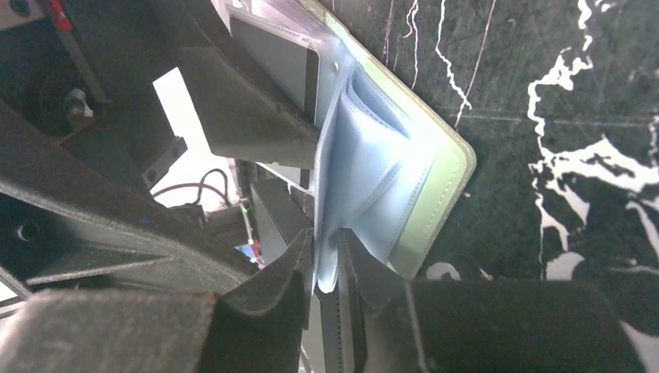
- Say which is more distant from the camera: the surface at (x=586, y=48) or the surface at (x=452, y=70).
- The surface at (x=452, y=70)
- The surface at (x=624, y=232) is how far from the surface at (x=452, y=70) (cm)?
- 5.6cm
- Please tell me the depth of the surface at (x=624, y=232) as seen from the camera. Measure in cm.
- 6.5cm
